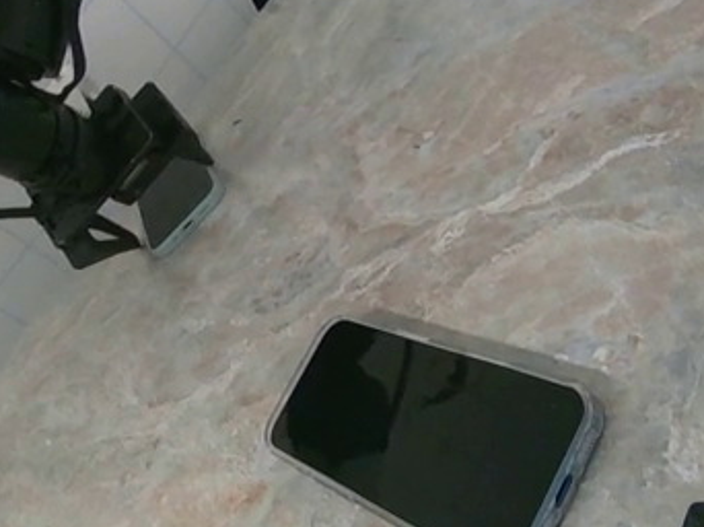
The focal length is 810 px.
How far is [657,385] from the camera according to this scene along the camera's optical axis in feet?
0.94

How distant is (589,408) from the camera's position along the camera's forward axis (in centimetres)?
28.5

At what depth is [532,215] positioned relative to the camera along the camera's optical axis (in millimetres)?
373

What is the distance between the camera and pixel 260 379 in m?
0.43

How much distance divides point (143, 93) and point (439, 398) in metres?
0.34

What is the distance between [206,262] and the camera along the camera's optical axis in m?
0.55

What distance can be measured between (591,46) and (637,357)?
7.22 inches

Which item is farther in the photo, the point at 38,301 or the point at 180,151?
the point at 38,301

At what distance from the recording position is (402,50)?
1.768 feet

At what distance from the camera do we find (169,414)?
46.9cm

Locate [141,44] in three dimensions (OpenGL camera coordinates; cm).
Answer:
(-20.8, 21.6, -77.3)

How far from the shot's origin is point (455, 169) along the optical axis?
1.402 ft

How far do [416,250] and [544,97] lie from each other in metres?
0.10

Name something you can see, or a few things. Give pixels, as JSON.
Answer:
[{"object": "clear phone case", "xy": [437, 441]}]

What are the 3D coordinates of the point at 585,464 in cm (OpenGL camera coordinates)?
(7.8, -6.8, -28.3)

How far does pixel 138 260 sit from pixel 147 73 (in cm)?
25.0

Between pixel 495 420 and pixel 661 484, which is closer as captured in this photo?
pixel 661 484
